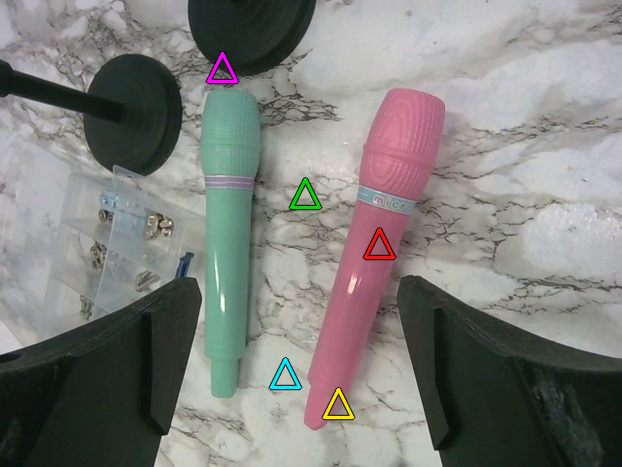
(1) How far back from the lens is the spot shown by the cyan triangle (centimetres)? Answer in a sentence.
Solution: Measured from the camera, the spot shown by the cyan triangle is 30.2 centimeters away.
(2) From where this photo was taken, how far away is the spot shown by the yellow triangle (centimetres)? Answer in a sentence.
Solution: From the viewpoint of this photo, the spot shown by the yellow triangle is 26.4 centimeters away.
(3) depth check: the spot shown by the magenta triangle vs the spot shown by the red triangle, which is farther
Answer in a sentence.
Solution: Of the spot shown by the magenta triangle and the spot shown by the red triangle, the camera is farther from the spot shown by the magenta triangle.
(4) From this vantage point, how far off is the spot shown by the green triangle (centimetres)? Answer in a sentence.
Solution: In this image, the depth of the spot shown by the green triangle is roughly 28.9 centimeters.
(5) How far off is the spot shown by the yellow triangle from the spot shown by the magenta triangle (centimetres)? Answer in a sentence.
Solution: Taking depth into account, the spot shown by the magenta triangle and the spot shown by the yellow triangle are 27.1 centimeters apart.
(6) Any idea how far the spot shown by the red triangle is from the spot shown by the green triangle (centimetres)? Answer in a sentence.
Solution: The distance of the spot shown by the red triangle from the spot shown by the green triangle is about 8.2 centimeters.
